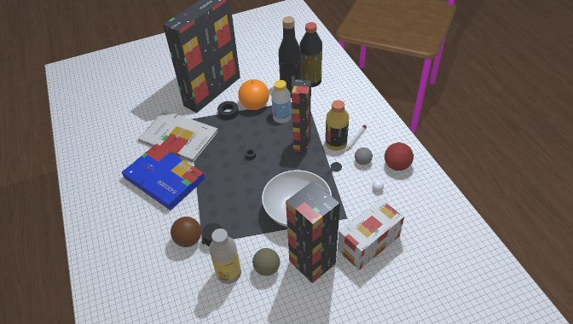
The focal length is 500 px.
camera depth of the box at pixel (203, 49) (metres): 1.29
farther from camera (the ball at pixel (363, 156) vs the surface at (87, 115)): surface at (87, 115)
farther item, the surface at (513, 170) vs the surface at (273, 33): surface at (513, 170)
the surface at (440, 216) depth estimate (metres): 1.13
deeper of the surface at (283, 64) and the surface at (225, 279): surface at (283, 64)
